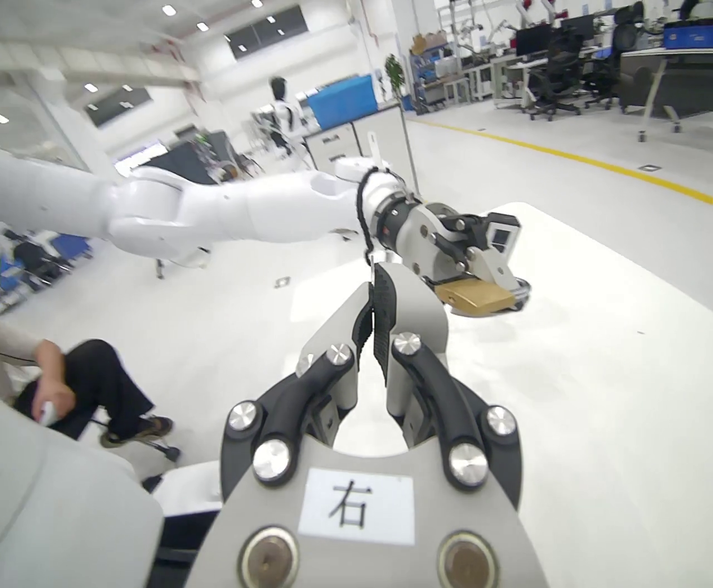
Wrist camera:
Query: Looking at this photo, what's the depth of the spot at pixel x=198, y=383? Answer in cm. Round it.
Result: Estimated at 160 centimeters.
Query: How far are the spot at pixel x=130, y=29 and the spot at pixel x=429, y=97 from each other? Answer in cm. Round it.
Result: I get 607 centimeters.
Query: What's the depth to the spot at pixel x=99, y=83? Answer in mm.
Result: Its depth is about 4311 millimeters.
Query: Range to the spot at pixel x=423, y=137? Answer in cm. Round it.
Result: Around 482 centimeters.
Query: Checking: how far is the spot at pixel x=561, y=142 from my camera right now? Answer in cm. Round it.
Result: Maybe 278 centimeters.
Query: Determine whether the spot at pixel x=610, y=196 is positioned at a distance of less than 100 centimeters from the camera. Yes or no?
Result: No
